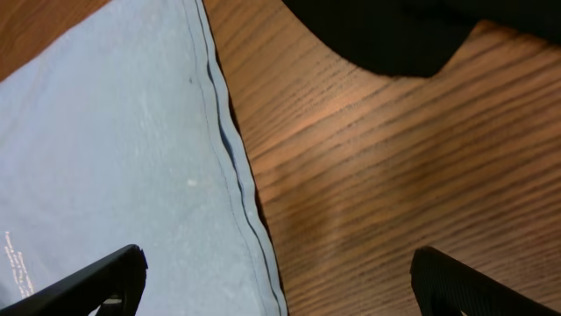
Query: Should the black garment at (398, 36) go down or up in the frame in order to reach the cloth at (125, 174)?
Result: Down
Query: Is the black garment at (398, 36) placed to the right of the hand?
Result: Yes
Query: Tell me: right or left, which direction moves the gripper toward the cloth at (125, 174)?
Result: Left
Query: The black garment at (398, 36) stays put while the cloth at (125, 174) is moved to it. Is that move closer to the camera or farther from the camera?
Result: Closer
